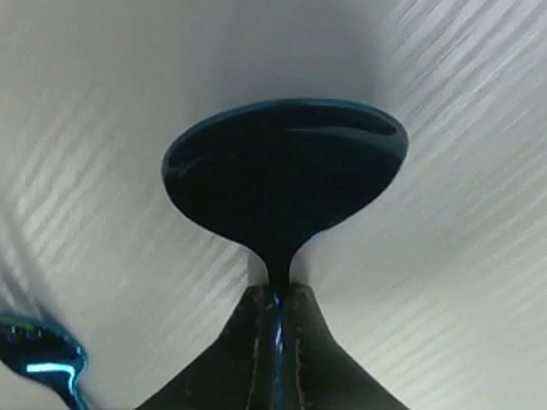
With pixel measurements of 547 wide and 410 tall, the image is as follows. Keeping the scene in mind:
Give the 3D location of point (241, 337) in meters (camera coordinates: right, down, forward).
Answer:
(-0.005, 0.022, 0.108)

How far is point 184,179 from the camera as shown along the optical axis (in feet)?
0.411

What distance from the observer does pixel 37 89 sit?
0.121m

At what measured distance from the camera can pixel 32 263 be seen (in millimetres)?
153

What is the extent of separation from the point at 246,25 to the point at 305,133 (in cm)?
2.1

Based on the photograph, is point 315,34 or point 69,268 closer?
point 315,34

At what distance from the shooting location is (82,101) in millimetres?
122

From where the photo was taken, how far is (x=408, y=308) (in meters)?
0.157

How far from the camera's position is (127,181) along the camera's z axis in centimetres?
13.5

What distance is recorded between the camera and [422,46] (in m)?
0.112

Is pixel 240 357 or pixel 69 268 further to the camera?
pixel 69 268

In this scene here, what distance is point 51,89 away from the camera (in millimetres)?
121

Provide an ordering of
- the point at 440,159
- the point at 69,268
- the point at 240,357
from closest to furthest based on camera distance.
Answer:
1. the point at 240,357
2. the point at 440,159
3. the point at 69,268

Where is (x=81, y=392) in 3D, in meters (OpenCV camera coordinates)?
(-0.056, 0.054, 0.188)

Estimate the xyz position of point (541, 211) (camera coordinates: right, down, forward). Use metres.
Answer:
(0.055, 0.001, 0.135)

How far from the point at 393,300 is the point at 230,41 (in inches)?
2.97

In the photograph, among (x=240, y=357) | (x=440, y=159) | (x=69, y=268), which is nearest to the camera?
(x=240, y=357)

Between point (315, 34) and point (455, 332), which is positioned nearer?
point (315, 34)

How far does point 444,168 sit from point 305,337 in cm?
4.6

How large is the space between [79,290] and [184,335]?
1.15 inches

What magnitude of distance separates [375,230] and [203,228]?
3.7 centimetres

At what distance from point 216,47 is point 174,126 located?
19mm

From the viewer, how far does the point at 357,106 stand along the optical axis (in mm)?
118
